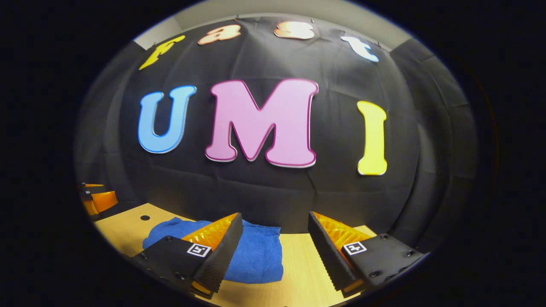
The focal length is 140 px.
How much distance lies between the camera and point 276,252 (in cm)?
32.2

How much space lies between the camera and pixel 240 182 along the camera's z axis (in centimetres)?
41.7

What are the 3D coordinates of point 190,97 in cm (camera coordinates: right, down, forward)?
(-31.1, -24.8, 39.3)

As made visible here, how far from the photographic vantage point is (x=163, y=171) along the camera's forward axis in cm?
41.5

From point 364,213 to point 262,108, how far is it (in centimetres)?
59.1

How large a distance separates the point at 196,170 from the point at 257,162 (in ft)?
0.717

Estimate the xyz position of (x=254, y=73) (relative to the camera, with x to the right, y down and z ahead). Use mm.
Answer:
(-67, -327, 393)

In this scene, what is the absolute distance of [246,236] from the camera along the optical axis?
1.309 feet

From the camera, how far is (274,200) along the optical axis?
16.57 inches

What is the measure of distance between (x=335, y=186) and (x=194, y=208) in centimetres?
52.9

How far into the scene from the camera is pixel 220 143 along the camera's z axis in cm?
40.7

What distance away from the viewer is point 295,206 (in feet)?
1.383

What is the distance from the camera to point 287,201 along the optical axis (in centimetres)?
42.0

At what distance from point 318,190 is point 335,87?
415 millimetres

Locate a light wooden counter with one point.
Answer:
(298, 272)

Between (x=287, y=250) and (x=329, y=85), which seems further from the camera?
(x=329, y=85)

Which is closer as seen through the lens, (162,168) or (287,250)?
(287,250)
